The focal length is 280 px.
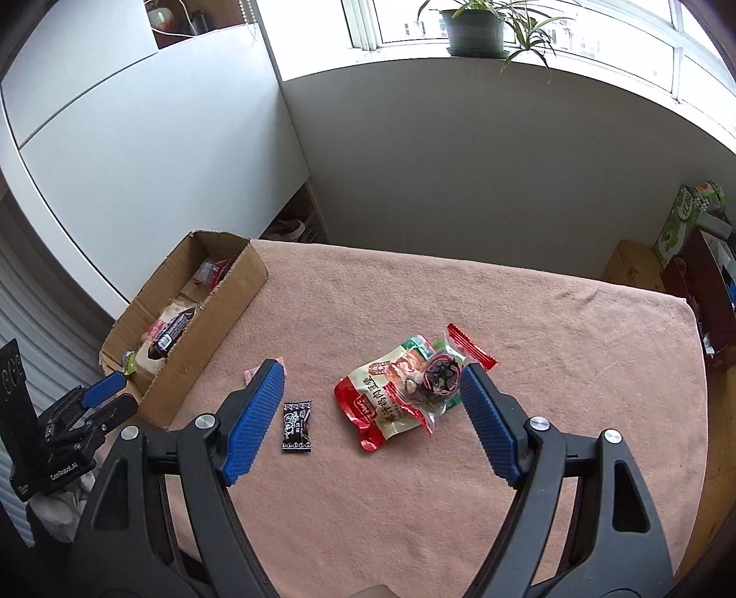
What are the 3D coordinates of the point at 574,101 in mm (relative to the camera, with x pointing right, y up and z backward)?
(451, 415, -392)

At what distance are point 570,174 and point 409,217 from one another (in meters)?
0.489

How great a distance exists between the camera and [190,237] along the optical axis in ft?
1.285

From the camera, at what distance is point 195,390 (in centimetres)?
27.6

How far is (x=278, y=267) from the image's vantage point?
0.377m

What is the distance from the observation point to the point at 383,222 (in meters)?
0.880

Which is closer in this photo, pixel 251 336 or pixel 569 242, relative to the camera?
pixel 251 336

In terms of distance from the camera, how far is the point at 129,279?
359 mm

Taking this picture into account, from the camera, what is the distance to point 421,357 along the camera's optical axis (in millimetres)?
252

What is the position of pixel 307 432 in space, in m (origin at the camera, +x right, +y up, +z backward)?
(-0.055, -0.127, -0.227)

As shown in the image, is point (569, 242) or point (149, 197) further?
point (569, 242)

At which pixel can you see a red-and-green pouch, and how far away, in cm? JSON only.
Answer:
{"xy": [382, 405], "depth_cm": 22.3}

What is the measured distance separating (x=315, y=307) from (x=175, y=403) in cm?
21.0

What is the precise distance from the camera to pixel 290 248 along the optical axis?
39.7 cm

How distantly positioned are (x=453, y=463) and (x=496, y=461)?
15.6 centimetres

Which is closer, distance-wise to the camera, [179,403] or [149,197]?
[179,403]

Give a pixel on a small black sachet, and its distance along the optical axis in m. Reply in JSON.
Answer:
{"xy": [296, 426], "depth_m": 0.229}

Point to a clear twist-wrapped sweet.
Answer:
(439, 382)

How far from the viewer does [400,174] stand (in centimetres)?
72.6
